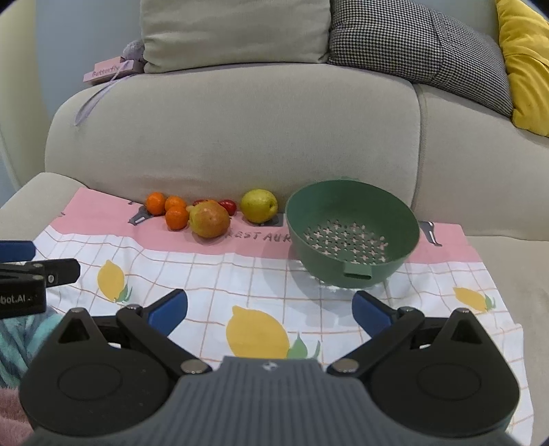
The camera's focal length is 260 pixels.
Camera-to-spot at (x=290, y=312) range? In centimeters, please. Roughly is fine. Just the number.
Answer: 32
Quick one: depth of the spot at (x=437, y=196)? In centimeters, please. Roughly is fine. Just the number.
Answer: 45
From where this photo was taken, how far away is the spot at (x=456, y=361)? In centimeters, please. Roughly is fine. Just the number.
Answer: 5
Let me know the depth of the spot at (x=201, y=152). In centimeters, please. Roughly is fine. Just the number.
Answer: 46
